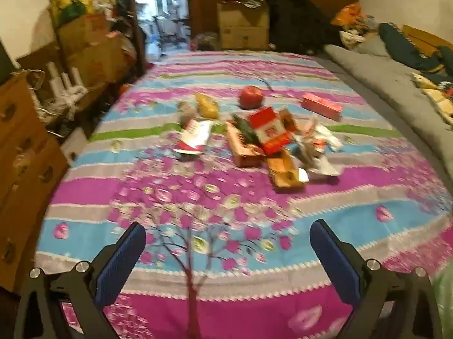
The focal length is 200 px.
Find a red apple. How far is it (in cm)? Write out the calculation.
Location: (251, 96)
Opposite edges: (238, 97), (263, 97)
Size in pixels = 263 - 238 = 25 px
True size ≈ 7.3 cm
Depth = focal length * true size / size in pixels = 200 * 7.3 / 25 = 58.4 cm
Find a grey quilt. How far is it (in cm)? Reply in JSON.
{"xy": [385, 76], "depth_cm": 70.9}
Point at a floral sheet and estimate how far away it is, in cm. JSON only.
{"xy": [227, 277], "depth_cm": 22.3}
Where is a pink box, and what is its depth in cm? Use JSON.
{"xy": [315, 104], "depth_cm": 56.3}
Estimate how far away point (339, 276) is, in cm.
7.1
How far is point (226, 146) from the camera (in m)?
0.440
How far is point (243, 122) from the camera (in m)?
0.430
